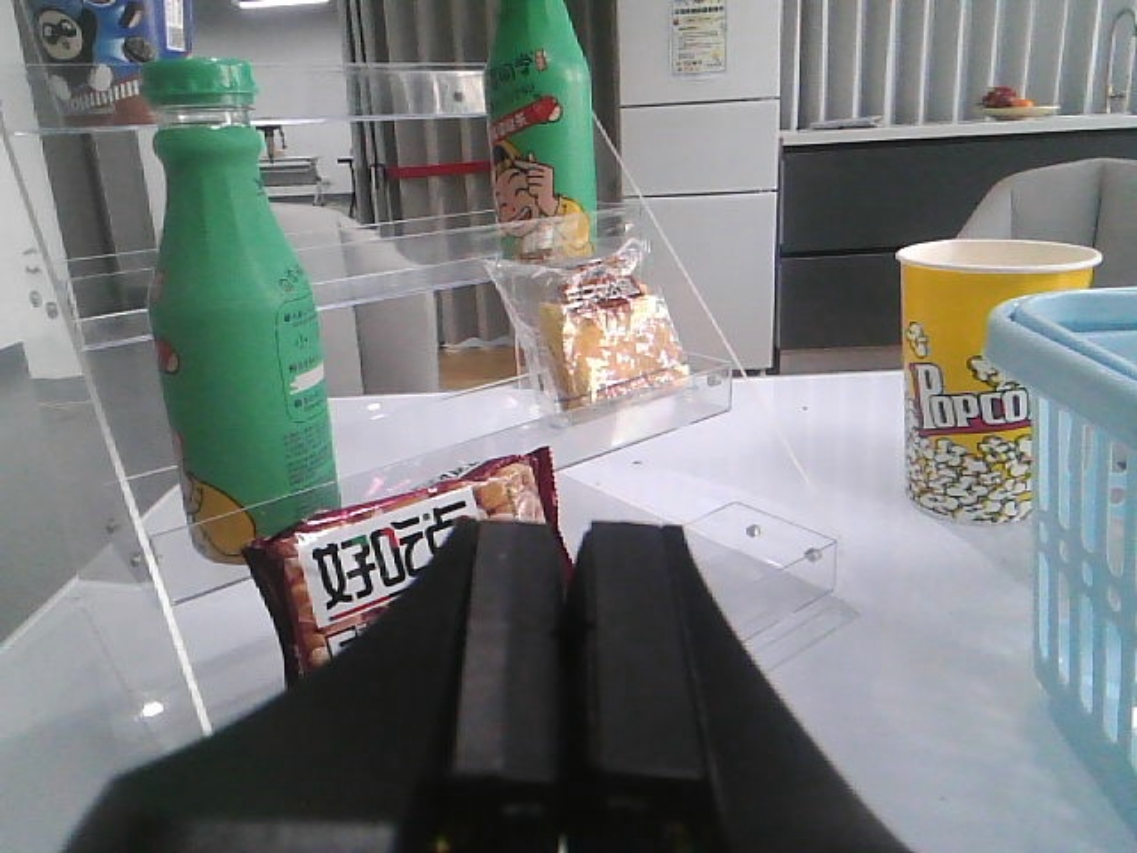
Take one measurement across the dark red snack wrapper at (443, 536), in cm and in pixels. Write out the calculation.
Real size ~ 13.7 cm
Edges: (270, 613), (553, 488)
Size in pixels = sqrt((553 - 270)**2 + (613 - 488)**2) = 309 px
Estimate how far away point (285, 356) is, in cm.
35.8
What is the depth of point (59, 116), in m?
0.436
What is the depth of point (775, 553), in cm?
56.6
